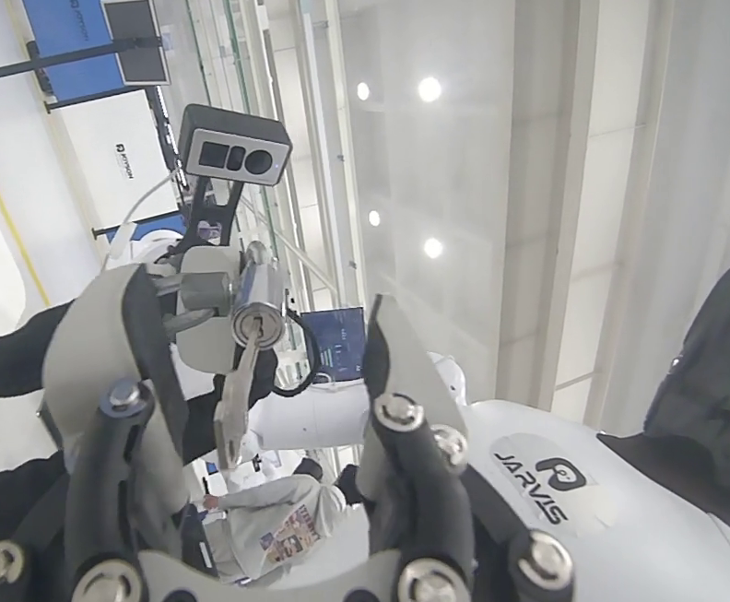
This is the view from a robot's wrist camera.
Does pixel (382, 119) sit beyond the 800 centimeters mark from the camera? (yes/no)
No.
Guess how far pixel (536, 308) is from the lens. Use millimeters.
5371 millimeters.
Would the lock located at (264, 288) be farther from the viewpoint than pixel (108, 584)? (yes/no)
Yes.
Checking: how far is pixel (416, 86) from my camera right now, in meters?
5.018 meters.
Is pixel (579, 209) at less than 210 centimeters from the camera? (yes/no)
No.
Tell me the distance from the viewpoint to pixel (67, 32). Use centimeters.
339.3 centimeters.
